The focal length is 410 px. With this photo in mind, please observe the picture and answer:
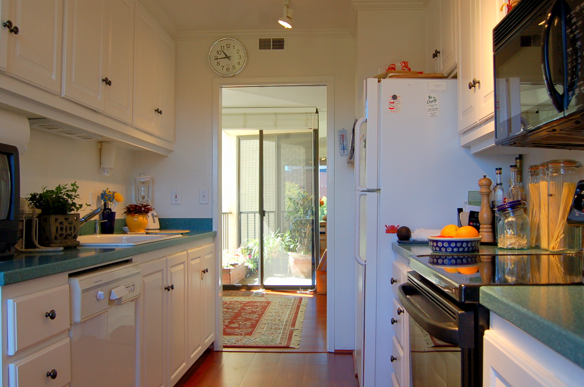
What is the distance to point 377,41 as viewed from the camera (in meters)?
2.84

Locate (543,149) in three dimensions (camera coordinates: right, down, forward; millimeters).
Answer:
(1132, -198, 1800)

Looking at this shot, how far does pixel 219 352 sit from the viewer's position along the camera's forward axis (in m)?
3.21

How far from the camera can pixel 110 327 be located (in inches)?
67.8

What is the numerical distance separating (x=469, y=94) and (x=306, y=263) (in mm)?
3634

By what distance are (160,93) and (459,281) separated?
2.59m

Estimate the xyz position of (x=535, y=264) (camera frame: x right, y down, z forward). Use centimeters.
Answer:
(73, 21, 121)

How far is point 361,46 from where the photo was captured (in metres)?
2.84

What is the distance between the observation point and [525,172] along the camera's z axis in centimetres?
198

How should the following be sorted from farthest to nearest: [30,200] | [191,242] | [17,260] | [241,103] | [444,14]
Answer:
[241,103], [191,242], [444,14], [30,200], [17,260]

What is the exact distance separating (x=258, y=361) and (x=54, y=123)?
202 cm

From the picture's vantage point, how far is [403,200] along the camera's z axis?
6.87ft

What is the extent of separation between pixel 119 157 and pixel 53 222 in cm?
133

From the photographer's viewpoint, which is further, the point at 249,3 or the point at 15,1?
the point at 249,3

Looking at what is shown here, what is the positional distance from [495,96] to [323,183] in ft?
18.4

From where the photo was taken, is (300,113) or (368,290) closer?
(368,290)

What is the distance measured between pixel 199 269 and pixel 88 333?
1297 millimetres

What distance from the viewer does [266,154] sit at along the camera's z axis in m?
5.27

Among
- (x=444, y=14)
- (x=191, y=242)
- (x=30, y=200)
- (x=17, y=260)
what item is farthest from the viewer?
(x=191, y=242)

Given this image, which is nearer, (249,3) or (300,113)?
(249,3)

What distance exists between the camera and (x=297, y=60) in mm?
3279

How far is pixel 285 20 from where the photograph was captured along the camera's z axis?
8.50ft

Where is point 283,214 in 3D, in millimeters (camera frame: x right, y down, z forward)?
(-100, 263, 5252)
